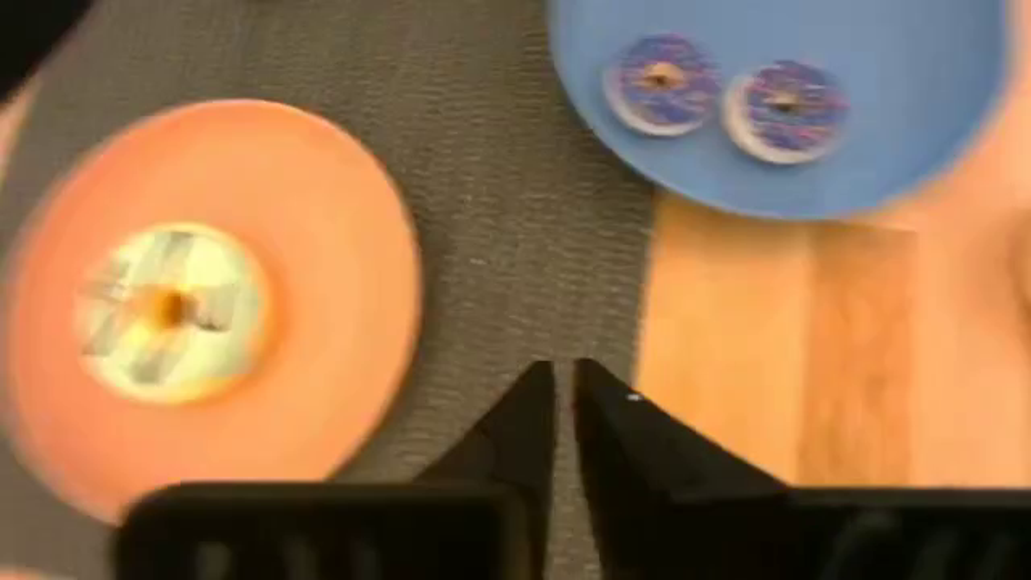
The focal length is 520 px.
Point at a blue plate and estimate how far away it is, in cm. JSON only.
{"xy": [914, 53], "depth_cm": 22.9}
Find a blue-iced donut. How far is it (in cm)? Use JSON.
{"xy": [664, 78], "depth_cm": 22.2}
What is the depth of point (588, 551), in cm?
21.0
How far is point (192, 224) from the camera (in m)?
0.218
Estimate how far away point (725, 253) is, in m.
0.226
